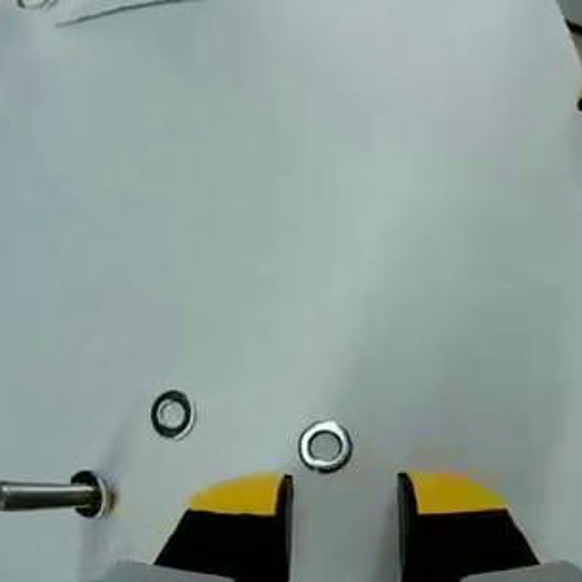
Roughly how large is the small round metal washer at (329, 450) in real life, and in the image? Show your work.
Physical size ≈ 2.0 cm
Edge pixels: (307, 428), (344, 465)
Apparent size = √((344 − 307)² + (465 − 428)²) = 52 px
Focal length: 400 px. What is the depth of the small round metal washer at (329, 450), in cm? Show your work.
Distance from the camera = focal length × physical size ÷ apparent size = 400 × 2.0 ÷ 52 = 15.4 cm
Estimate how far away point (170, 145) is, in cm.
20.8
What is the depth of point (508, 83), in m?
0.225
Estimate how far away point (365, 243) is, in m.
0.177
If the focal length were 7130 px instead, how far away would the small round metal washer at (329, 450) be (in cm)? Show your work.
Distance from the camera = focal length × physical size ÷ apparent size = 7130 × 2.0 ÷ 52 = 274.2 cm
